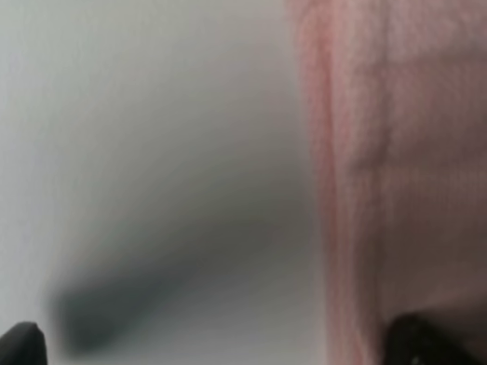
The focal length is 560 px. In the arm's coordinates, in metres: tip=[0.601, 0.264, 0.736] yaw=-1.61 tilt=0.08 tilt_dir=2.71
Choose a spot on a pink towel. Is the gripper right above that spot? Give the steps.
Pink towel: pixel (394, 163)
Going straight down, the gripper lands at: (209, 336)
Error right in the image ≈ 0.032 m
Error up in the image ≈ 0.043 m
Image right, in the arm's axes = (cos(yaw), sin(yaw)) = (cos(-1.61), sin(-1.61)) = (-0.039, -0.999)
Image up, in the arm's axes = (-sin(yaw), cos(yaw)) = (0.999, -0.039)
Move = error right × image right + error up × image up = 0.032 × (-0.039, -0.999) + 0.043 × (0.999, -0.039) = (0.042, -0.034) m
Target = tip + move = (0.601, 0.264) + (0.042, -0.034) = (0.643, 0.230) m
Distance to move = √(0.042² + (-0.034)²) = 0.054 m
Lined up (within 0.02 m)? 0.054 ≥ 0.02, so no
